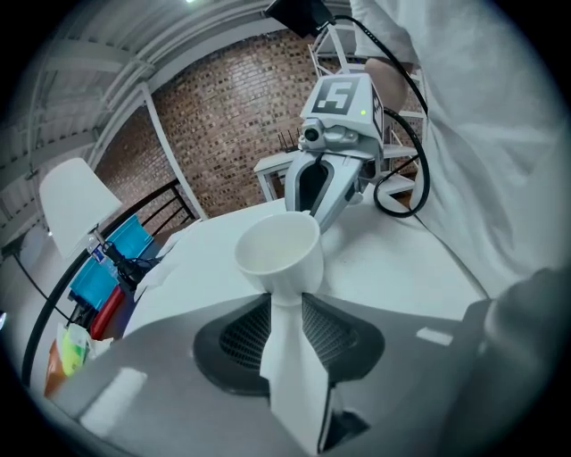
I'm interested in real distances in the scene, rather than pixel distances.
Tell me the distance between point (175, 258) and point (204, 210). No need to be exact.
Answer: About 213 cm.
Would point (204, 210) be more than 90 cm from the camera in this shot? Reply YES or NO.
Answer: YES.
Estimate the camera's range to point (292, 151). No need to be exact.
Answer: About 137 cm.
